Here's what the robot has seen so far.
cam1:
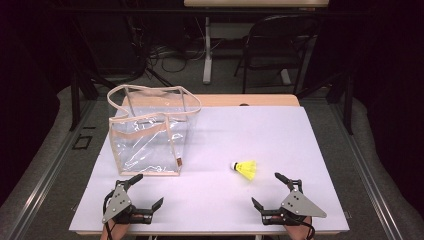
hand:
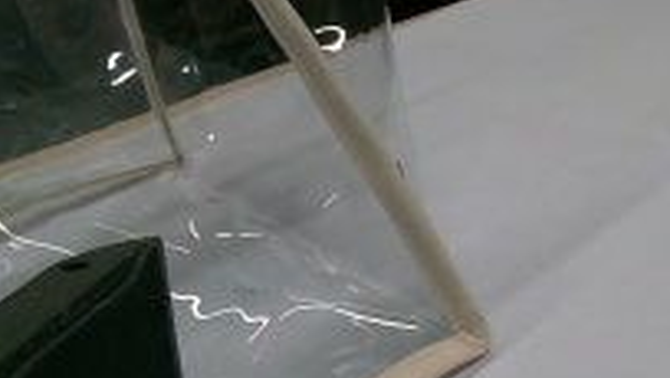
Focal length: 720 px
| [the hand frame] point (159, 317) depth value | 8.8cm |
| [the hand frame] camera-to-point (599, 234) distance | 25.3cm |
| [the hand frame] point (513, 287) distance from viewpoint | 23.5cm |
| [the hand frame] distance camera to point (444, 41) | 52.9cm |
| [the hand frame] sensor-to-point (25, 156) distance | 41.7cm |
